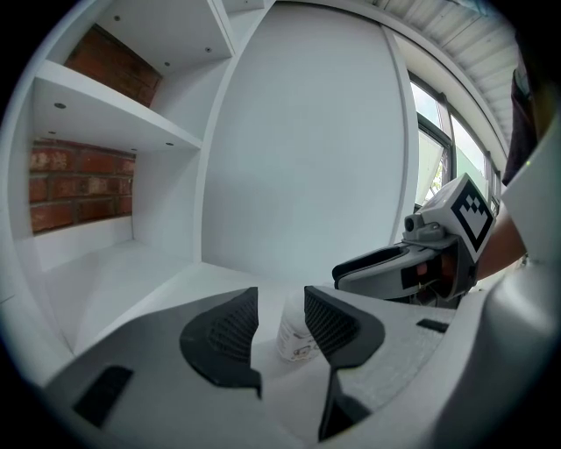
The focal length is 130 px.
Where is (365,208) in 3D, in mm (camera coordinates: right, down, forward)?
(383, -72, 556)

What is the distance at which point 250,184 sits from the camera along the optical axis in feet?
1.806

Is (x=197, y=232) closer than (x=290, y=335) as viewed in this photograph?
No

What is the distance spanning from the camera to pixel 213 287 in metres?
0.214

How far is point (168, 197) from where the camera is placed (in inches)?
8.88

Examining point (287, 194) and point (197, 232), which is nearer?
point (197, 232)

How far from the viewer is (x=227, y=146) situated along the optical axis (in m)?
0.523

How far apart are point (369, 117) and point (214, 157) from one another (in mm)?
774

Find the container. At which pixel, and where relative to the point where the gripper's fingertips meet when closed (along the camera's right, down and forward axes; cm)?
(294, 339), offset (0.3, 5.6, -0.9)

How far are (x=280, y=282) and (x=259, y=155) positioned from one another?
1.650 feet

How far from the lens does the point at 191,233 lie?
0.786ft

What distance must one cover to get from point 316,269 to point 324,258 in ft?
0.226

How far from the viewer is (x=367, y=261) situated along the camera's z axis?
0.161 meters

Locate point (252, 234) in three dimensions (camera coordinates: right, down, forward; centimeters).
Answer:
(-13.8, 4.9, 58.8)

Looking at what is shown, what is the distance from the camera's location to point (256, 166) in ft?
1.760

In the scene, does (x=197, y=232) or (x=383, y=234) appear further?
(x=383, y=234)

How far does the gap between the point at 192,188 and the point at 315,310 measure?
27.3cm

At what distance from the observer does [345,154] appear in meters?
0.517
